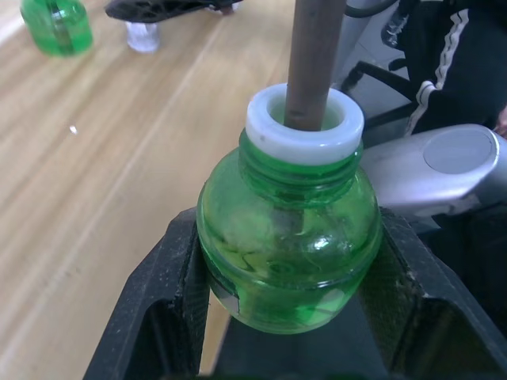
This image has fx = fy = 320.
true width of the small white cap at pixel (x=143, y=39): 0.026 metres
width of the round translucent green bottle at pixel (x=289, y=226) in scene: 0.040 metres
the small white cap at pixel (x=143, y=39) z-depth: 0.267 metres
